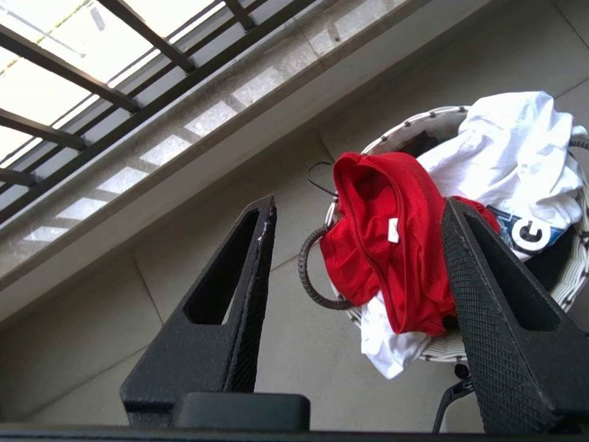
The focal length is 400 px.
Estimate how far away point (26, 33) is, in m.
0.563
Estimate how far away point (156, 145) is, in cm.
80.2
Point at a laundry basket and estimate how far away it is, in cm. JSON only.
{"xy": [438, 121], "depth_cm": 61.4}
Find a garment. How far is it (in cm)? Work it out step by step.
Location: (504, 164)
Opposite edges: (467, 114), (572, 223)
Size in pixels = sqrt((572 - 467)**2 + (223 - 114)**2) = 151 px
True size ~ 20.5 cm
Distance = focal length * true size / size in pixels = 400 * 20.5 / 151 = 54.3 cm
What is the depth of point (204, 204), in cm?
108.2
